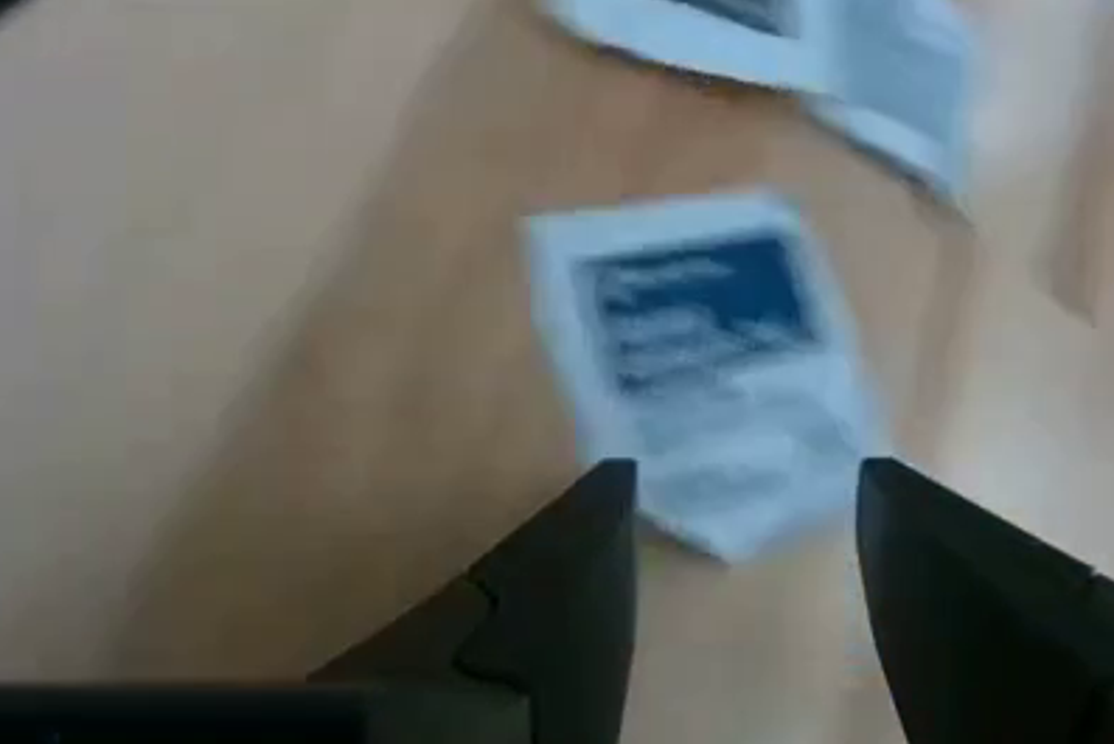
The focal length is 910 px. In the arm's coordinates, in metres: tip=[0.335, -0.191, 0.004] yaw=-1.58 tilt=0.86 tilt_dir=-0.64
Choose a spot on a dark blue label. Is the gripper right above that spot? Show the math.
Dark blue label: pixel (700, 307)
Spot straight below the gripper: (689, 519)
Offset right in the picture ≈ 0.001 m
Offset up in the picture ≈ 0.029 m
Picture right, in the arm's axes = (cos(yaw), sin(yaw)) = (cos(-1.58), sin(-1.58)) = (-0.009, -1.000)
Picture up, in the arm's axes = (-sin(yaw), cos(yaw)) = (1.000, -0.009)
Move = offset right · picture right + offset up · picture up = 0.001 · (-0.009, -1.000) + 0.029 · (1.000, -0.009) = (0.029, -0.001) m
Target = tip + move = (0.335, -0.191) + (0.029, -0.001) = (0.364, -0.192) m
Length of the move = √(0.029² + (-0.001)²) = 0.029 m
Lined up (within 0.02 m)? 0.029 ≥ 0.02, so no
